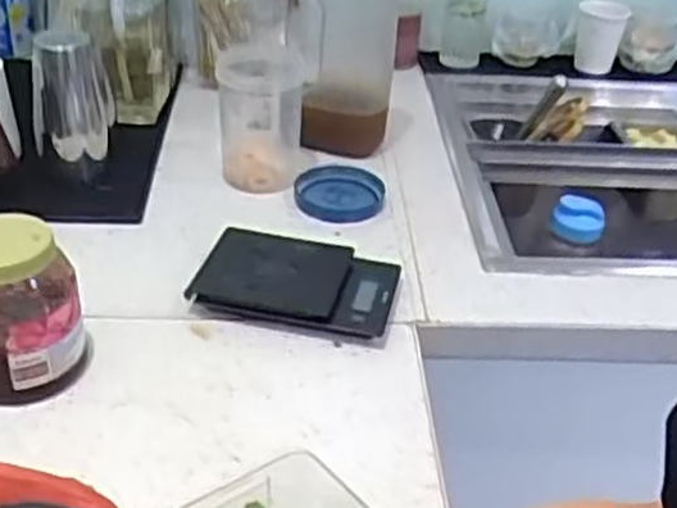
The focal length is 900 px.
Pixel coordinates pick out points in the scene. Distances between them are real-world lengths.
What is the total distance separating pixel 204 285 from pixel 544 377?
36.4 cm

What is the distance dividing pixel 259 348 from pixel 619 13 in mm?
834

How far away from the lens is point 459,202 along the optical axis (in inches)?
42.63

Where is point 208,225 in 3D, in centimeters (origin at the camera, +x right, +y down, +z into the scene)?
(-14.6, -3.2, 100.1)

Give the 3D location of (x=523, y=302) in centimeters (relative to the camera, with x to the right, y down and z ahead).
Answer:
(18.4, 4.8, 89.6)

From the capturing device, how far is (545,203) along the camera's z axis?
1.20 m

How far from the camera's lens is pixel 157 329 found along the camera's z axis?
827 mm

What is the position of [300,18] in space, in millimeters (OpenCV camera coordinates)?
(-46, -288, 1099)

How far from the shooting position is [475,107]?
4.312ft

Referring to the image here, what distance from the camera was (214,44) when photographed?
124.9 centimetres

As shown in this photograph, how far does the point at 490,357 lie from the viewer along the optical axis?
0.90 m

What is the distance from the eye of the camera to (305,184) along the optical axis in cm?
104.9

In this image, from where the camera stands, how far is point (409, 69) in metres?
1.31

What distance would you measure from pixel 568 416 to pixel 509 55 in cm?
60.8

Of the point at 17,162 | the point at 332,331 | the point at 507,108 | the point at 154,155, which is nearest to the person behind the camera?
the point at 332,331

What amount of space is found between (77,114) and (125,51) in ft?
0.33

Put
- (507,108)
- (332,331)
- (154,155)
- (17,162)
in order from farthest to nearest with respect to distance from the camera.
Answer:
(507,108) > (154,155) > (17,162) > (332,331)

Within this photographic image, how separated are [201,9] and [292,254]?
0.49 m

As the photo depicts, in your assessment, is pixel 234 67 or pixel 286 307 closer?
pixel 286 307

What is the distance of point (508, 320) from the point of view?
0.88 metres

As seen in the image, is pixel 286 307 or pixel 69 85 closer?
pixel 286 307

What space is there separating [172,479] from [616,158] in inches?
30.01

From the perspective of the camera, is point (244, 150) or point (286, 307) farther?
point (244, 150)
